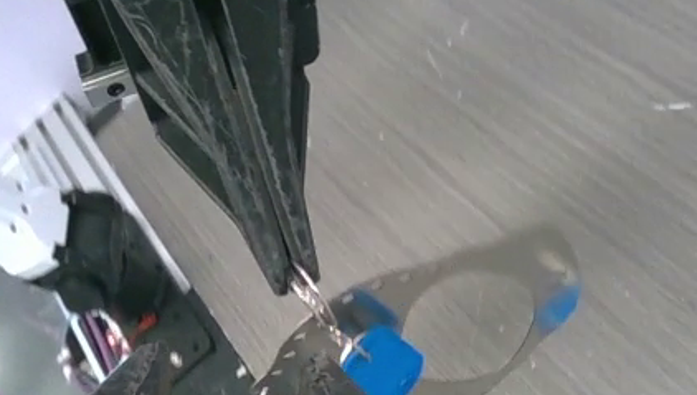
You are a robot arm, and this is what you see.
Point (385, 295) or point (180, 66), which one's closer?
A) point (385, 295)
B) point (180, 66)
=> B)
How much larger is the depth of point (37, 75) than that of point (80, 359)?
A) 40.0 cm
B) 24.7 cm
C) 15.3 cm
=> C)
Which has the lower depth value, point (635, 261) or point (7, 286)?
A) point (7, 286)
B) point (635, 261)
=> B)
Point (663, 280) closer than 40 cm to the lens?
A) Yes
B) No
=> B)
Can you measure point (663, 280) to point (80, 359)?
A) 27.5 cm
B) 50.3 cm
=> B)
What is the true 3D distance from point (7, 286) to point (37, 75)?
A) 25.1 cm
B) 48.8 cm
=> A)
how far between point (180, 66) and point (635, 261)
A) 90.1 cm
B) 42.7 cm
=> B)
